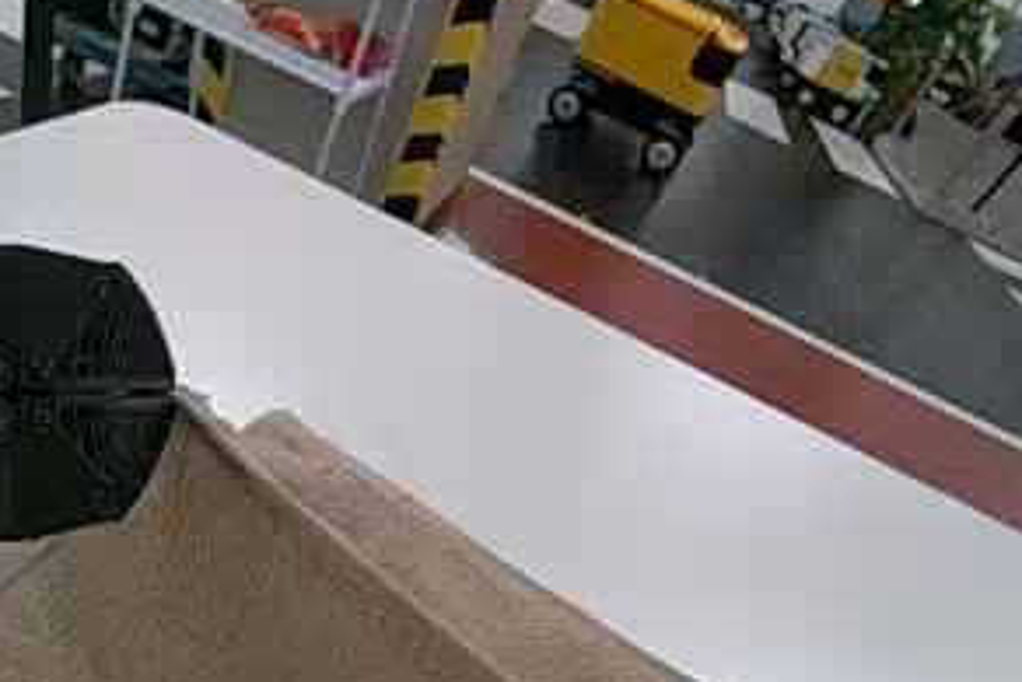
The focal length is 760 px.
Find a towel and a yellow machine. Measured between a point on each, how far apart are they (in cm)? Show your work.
Towel: pixel (120, 631), depth ≈ 22.5 cm
Yellow machine: pixel (659, 50), depth ≈ 354.0 cm
Offset across the image ≈ 205.2 cm
Depth offset = 354.0 - 22.5 = 331.5 cm
Distance = √(offset across the image² + depth offset²) = √(205.2² + 331.5²) = 389.9 cm
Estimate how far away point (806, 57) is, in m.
7.65
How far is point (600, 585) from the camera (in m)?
0.32
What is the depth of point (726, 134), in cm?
533.7
